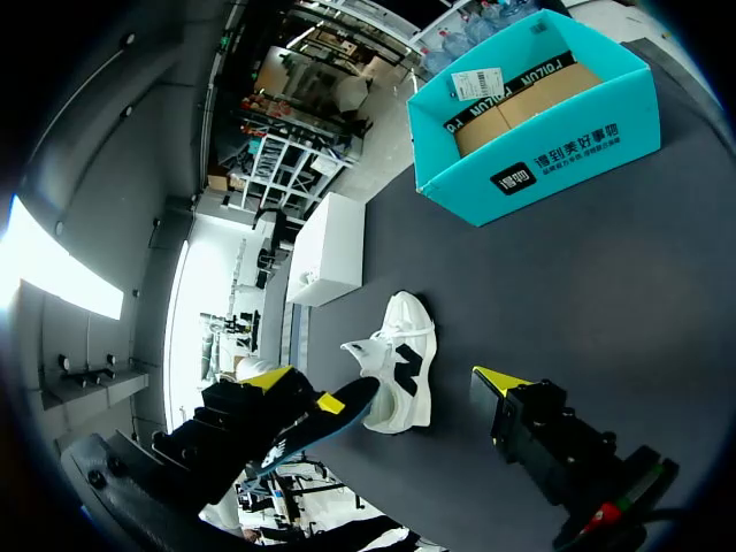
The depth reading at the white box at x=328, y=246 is 69 cm.
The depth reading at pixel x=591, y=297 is 24 cm.
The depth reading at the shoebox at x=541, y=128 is 19 cm.
